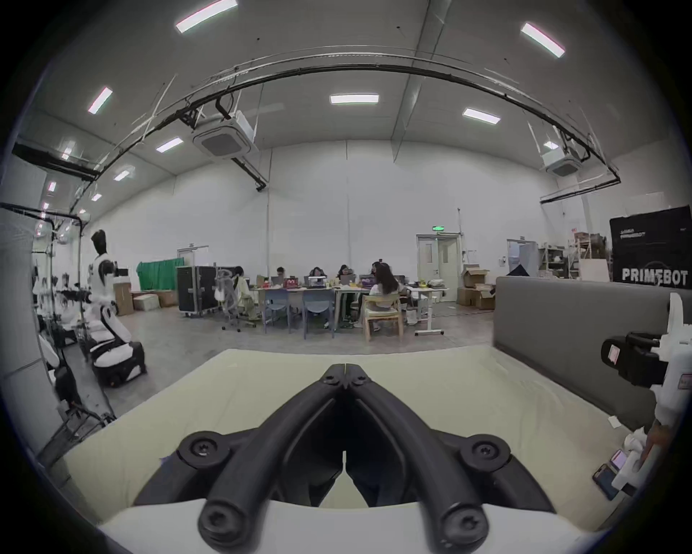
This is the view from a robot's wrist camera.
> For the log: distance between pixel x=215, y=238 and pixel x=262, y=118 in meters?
Approx. 4.23 metres
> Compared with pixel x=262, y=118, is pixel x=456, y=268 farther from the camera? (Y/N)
Y
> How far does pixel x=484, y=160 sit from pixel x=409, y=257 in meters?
Approx. 5.08 metres
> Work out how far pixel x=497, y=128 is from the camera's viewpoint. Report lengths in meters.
Approx. 4.17 metres
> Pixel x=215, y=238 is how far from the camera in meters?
Approx. 6.16 metres
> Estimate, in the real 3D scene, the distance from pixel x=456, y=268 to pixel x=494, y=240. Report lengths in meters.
Approx. 1.85 metres
